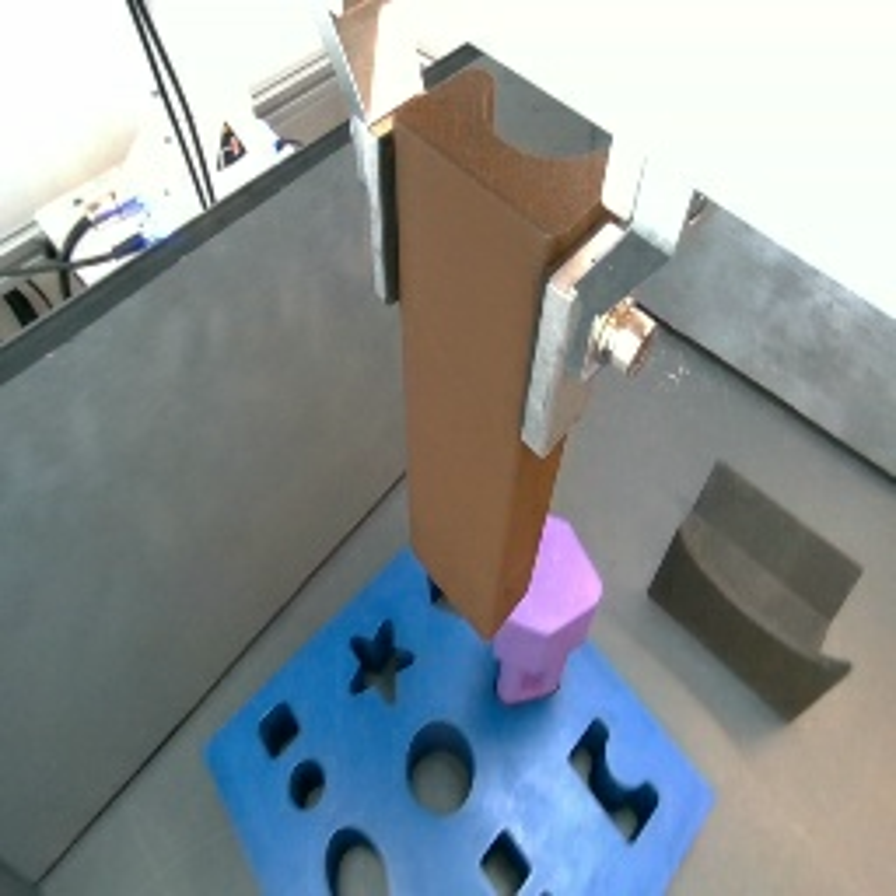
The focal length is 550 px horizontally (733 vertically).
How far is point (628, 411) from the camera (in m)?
0.54
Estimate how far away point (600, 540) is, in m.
0.47
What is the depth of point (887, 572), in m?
0.46
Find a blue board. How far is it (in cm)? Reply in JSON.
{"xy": [320, 764], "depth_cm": 34.3}
